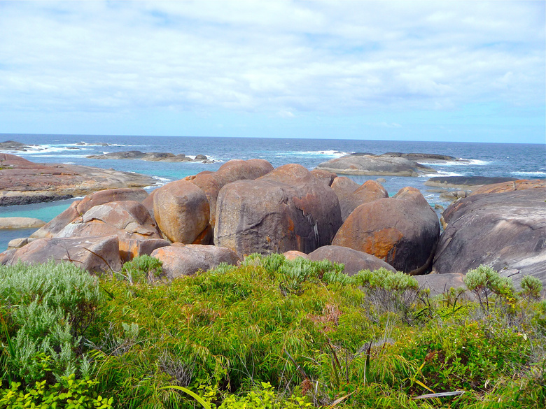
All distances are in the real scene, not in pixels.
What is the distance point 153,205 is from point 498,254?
10650 millimetres

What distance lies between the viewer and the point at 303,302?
623 cm

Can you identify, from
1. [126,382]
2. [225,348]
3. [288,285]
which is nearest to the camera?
[126,382]

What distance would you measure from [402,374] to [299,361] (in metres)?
1.18

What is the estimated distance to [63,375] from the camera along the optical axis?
12.4ft

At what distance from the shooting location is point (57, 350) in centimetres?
407

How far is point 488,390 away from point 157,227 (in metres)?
11.3

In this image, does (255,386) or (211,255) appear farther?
(211,255)

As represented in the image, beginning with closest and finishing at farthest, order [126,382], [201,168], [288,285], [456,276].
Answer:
[126,382], [288,285], [456,276], [201,168]

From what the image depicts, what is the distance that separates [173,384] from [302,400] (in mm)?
1320

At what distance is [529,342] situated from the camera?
435 cm

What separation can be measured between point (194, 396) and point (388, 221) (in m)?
9.35

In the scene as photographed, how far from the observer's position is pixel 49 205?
2744 cm

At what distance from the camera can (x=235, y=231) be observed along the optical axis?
37.5 ft

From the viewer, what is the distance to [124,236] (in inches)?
437

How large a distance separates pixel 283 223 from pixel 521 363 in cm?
769

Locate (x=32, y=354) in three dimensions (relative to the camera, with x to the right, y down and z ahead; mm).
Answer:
(-2242, 1397, 3736)

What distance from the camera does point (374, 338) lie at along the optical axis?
207 inches

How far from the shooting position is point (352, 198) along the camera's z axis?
16.2 m

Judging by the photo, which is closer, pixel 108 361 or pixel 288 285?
pixel 108 361

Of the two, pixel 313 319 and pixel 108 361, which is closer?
pixel 108 361

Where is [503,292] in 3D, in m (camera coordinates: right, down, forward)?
(3.58, 1.37, 6.22)

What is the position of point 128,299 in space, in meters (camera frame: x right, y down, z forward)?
(-2.05, 1.35, 5.69)
